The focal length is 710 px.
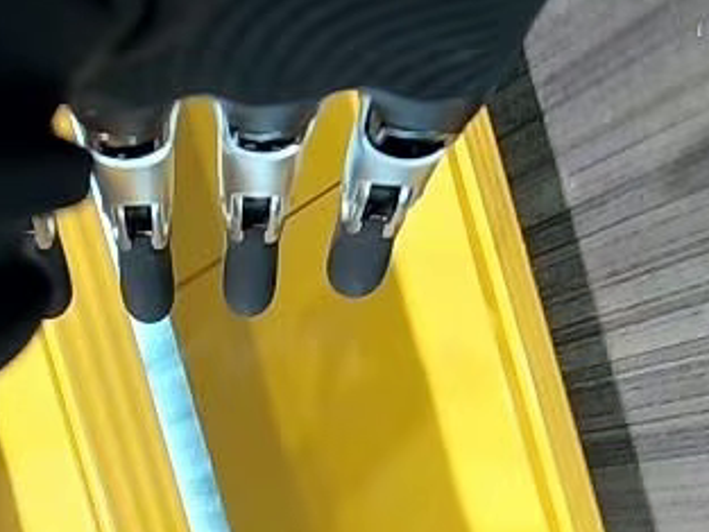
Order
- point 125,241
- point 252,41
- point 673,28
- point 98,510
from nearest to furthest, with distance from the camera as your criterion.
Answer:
point 252,41 → point 125,241 → point 98,510 → point 673,28

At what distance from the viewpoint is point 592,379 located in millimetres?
734

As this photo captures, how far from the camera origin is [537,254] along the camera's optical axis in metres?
0.762

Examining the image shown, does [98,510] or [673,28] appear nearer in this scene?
[98,510]

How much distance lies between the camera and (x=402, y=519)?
63.5cm

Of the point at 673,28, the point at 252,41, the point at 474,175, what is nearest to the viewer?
the point at 252,41

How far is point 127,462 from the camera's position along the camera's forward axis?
306 mm

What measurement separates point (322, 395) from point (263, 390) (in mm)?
84

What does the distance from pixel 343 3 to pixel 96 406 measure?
26.5 centimetres

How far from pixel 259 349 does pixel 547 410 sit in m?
0.287

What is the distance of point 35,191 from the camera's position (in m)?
0.060

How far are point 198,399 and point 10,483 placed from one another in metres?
0.475

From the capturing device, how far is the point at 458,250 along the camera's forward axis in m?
0.582

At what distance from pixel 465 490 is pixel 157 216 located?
497 millimetres

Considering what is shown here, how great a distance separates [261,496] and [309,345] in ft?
0.642

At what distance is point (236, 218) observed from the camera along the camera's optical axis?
163 millimetres

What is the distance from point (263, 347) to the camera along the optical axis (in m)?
0.731

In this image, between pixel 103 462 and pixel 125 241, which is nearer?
pixel 125 241

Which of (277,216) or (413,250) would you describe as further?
(413,250)

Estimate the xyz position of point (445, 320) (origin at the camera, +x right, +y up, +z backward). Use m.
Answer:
(0.068, -0.044, -0.593)

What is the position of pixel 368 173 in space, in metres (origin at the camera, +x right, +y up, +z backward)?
(0.002, 0.017, -0.144)

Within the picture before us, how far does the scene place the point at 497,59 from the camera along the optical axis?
10.2 cm

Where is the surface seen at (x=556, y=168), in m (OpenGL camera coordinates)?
(0.173, 0.081, -0.747)
